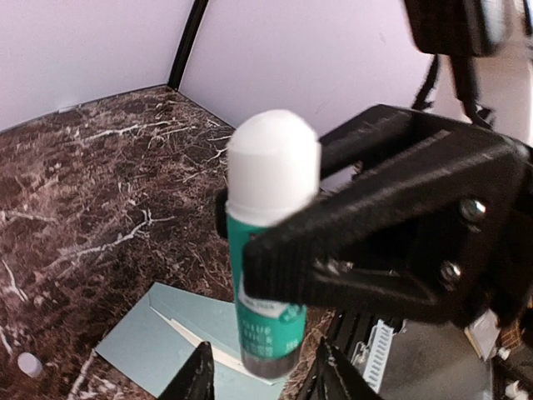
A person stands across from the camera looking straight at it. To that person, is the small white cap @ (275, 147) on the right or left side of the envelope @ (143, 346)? left
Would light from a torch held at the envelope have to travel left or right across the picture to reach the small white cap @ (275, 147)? right
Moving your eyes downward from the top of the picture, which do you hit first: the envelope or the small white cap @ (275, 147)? the small white cap
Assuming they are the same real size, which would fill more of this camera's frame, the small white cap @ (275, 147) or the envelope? the small white cap
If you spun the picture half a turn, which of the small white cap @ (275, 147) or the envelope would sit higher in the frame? the envelope
